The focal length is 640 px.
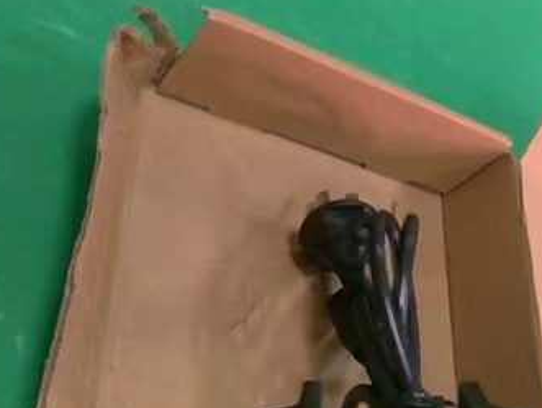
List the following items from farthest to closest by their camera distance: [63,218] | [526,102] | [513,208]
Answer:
[526,102]
[513,208]
[63,218]

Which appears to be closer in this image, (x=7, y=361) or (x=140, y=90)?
(x=7, y=361)

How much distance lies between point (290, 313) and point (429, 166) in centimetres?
11.1

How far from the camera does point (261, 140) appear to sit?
0.303m

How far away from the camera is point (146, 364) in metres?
0.246

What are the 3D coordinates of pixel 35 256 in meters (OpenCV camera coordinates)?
(-0.083, 0.018, 0.239)

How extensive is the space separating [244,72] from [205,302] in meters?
0.095

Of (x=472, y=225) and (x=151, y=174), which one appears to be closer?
(x=151, y=174)

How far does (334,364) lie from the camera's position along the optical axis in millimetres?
287

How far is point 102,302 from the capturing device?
0.774 feet

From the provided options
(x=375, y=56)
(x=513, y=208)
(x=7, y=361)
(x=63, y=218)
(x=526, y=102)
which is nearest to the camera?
(x=7, y=361)

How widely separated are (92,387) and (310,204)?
0.417ft

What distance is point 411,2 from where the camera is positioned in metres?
0.402

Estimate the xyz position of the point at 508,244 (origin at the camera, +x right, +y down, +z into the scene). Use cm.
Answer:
(11.9, 2.1, 31.1)

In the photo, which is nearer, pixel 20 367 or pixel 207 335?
pixel 20 367

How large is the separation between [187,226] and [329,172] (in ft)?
0.275

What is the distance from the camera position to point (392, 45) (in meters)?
0.379

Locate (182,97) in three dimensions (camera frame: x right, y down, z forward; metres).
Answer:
(-0.038, -0.046, 0.283)

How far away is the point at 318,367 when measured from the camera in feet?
0.924

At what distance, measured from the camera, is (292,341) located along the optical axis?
280mm

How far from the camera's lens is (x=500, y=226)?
31.8 cm

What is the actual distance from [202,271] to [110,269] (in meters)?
0.038

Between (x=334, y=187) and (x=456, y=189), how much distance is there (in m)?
0.077
